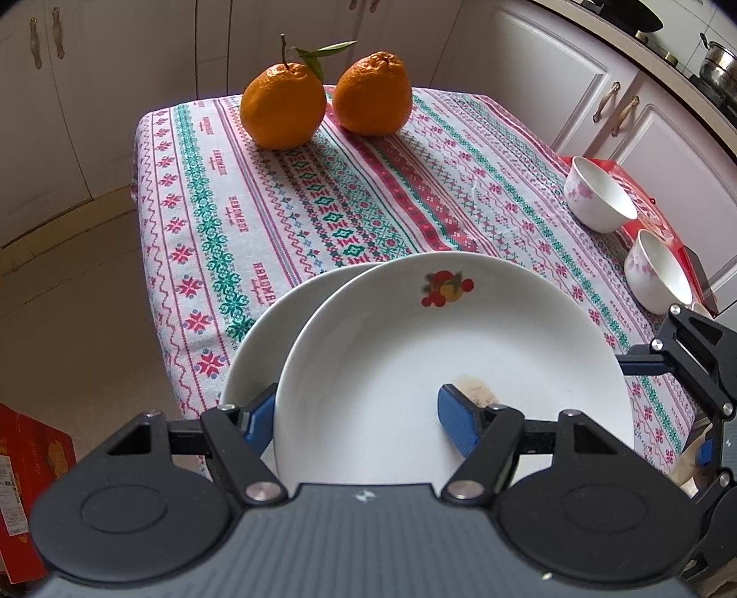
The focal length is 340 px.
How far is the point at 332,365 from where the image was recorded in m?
0.151

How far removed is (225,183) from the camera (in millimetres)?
251

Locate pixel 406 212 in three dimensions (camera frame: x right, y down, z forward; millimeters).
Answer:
(35, -81, 280)

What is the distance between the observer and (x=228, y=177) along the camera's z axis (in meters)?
0.255

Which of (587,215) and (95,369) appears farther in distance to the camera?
(95,369)

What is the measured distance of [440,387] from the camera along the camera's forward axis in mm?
163

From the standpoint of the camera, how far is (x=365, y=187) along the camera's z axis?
11.18 inches

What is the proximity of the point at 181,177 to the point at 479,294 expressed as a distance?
246 millimetres

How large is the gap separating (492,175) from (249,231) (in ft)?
0.911

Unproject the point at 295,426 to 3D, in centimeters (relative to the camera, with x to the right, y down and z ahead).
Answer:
(-2.8, 4.8, 13.2)

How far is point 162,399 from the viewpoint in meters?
0.667

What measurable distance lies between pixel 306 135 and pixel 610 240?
39.4cm

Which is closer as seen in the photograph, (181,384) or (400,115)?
(181,384)

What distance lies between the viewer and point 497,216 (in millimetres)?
313

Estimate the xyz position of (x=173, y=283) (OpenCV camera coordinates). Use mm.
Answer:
(-125, -17, 199)

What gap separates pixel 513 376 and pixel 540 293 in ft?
0.156

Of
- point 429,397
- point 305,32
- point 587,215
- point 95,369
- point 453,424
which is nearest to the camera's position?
point 453,424

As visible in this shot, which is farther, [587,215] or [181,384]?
[587,215]

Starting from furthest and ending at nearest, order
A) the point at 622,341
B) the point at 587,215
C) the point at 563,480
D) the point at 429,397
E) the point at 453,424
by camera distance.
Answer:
the point at 587,215 > the point at 622,341 > the point at 429,397 > the point at 453,424 > the point at 563,480

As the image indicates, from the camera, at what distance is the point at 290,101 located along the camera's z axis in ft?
0.795

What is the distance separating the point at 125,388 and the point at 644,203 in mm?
1237

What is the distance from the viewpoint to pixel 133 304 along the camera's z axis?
752 mm

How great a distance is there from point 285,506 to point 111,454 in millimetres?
52
